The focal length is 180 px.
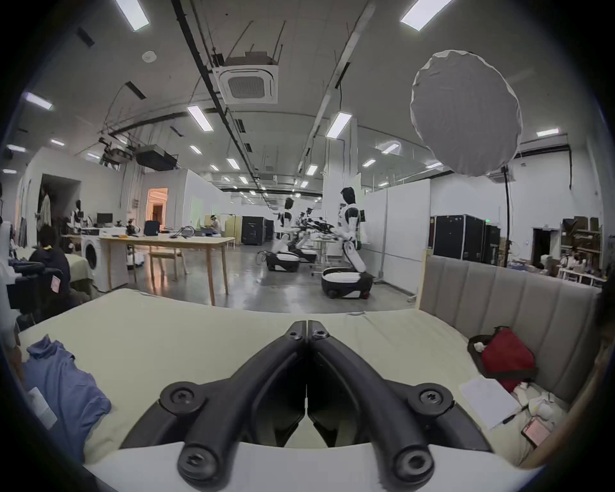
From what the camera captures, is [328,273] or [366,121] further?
[366,121]

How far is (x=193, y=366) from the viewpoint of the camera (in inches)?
16.37

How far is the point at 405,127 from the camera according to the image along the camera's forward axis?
519.8 centimetres

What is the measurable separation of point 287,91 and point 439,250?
6.070m

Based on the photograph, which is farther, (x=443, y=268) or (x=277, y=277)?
(x=277, y=277)

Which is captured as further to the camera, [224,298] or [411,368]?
[224,298]

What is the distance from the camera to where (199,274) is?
309.9cm

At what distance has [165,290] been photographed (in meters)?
2.029

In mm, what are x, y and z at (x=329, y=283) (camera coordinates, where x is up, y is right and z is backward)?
(-499, 294, -2373)

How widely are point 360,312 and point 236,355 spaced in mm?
688

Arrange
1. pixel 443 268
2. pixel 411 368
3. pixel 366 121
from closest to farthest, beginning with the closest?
pixel 411 368, pixel 443 268, pixel 366 121

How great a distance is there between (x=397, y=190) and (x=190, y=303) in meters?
3.229

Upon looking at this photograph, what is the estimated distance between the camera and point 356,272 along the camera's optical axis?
2525mm

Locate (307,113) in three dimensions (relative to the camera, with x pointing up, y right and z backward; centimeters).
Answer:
(473.5, 1.1, -535.5)

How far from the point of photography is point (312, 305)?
2.177 m

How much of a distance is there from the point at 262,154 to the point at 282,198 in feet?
8.384

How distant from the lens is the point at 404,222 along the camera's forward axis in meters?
2.668

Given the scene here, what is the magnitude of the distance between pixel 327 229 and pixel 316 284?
1.166 m

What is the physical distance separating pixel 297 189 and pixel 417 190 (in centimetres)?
696.5

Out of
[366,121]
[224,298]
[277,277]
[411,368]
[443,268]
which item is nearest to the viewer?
[411,368]

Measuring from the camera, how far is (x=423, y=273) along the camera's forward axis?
96.2cm

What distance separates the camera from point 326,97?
3423mm

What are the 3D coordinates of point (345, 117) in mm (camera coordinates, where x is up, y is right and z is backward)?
(2763, 806, -3225)
